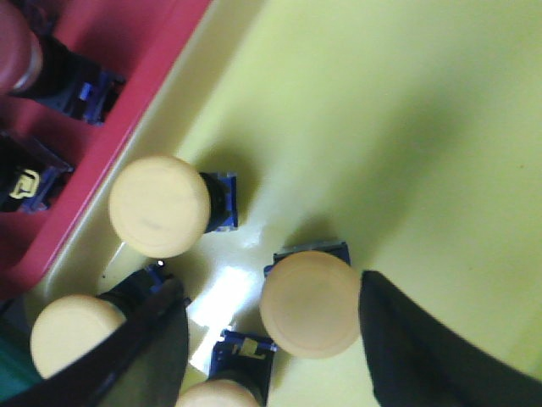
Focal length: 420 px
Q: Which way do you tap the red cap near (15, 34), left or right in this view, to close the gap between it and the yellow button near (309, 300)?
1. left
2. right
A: 2
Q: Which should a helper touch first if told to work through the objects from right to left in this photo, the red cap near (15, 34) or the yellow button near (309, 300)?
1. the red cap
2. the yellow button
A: 2
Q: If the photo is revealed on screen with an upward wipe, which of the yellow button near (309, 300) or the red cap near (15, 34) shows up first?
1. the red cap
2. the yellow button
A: 2
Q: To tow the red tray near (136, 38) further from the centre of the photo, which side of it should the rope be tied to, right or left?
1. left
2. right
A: 1
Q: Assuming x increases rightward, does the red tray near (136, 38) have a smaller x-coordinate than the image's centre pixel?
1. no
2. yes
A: 2
